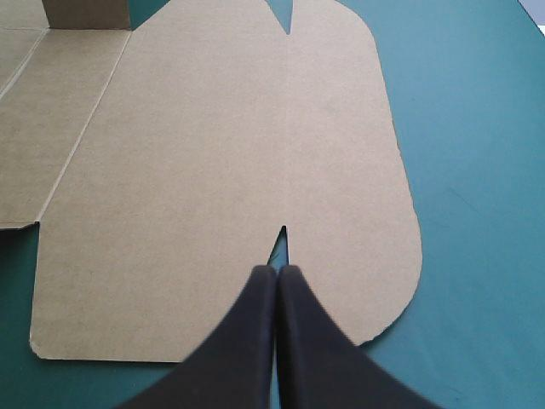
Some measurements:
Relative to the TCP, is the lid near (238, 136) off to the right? no
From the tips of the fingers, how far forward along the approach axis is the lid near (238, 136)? Roughly 0.265 metres ahead of the tips.
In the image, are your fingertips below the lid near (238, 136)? Yes.
